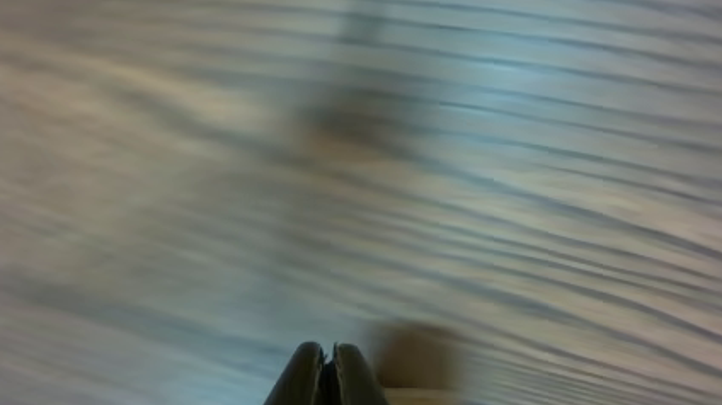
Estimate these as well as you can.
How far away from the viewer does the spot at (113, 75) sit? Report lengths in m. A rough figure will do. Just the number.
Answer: 0.16
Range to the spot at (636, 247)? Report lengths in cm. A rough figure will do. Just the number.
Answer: 16
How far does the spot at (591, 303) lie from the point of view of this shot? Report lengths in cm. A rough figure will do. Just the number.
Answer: 17
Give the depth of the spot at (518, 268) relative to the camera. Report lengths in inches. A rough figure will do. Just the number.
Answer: 7
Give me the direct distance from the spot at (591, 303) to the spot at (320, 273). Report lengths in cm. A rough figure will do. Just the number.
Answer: 8
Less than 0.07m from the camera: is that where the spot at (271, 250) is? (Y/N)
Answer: N.
